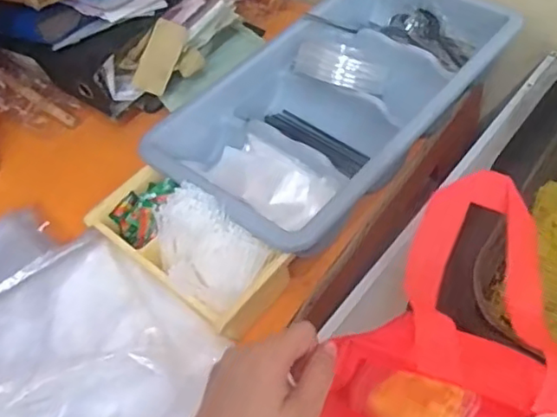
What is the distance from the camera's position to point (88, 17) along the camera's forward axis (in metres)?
0.858

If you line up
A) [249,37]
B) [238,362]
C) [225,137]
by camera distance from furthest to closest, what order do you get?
[249,37] > [225,137] > [238,362]

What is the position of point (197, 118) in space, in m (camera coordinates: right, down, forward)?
(-0.105, -0.122, 0.801)

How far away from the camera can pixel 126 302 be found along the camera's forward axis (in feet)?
2.241

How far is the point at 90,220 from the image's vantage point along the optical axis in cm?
70.8

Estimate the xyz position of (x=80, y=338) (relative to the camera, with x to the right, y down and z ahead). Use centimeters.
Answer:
(-19.8, 12.9, 66.0)

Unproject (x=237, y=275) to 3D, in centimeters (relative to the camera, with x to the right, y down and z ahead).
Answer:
(-4.0, 6.8, 65.1)

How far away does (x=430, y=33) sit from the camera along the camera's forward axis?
87.9 centimetres

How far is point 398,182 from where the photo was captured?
2.488 ft

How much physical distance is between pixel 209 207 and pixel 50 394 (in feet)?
0.757

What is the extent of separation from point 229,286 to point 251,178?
0.168 m

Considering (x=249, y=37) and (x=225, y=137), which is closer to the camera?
(x=225, y=137)

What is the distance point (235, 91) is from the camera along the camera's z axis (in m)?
0.827

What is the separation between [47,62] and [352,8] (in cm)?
46.3

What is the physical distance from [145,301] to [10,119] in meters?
0.399

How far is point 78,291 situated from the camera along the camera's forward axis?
69.0 centimetres

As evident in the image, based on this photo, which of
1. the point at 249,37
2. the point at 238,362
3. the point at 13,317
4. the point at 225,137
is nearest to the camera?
the point at 238,362

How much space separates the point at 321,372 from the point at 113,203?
0.440m

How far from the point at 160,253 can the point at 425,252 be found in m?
0.315

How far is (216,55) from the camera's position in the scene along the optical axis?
3.092ft

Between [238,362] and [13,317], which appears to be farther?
[13,317]

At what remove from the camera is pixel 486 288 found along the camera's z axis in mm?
555
